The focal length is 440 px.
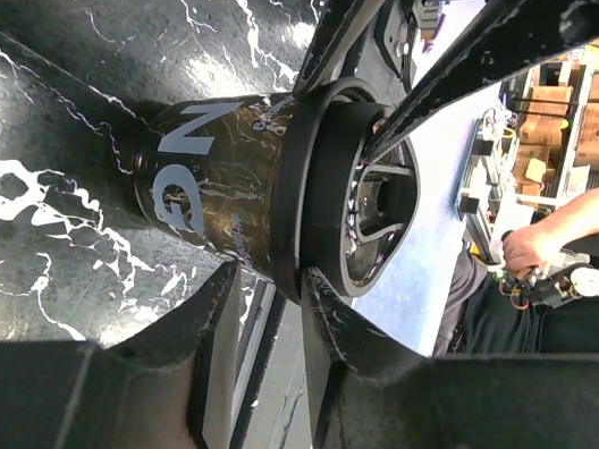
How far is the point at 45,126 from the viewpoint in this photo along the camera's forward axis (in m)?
0.16

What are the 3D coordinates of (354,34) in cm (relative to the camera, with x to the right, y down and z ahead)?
(1.5, -5.3, 12.2)

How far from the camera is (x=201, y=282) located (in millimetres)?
252

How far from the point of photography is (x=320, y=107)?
5.49 inches

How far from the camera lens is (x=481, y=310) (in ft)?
3.42

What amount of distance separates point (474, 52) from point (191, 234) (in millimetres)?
119

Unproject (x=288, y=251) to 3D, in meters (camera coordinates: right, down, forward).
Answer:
(-0.003, 0.008, 0.136)

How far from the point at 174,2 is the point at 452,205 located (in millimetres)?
613

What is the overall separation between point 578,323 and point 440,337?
0.30m

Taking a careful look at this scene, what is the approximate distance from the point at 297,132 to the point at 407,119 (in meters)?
0.03

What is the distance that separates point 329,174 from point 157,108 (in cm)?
10.8

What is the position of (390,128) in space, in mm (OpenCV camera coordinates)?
(27, -28, 132)

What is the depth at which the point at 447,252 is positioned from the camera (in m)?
0.75

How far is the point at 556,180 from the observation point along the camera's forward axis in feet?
11.48

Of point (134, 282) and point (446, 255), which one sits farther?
point (446, 255)

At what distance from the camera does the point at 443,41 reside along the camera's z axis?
1.711 ft

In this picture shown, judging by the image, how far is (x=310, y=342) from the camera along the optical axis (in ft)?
0.37

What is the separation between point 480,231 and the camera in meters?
0.91

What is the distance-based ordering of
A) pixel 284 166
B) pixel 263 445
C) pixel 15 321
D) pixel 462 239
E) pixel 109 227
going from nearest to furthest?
pixel 284 166 → pixel 15 321 → pixel 109 227 → pixel 263 445 → pixel 462 239

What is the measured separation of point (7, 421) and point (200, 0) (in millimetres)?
222

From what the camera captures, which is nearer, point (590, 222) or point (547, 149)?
point (590, 222)

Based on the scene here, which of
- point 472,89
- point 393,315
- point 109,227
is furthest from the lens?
point 393,315

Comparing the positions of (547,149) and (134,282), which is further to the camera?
(547,149)
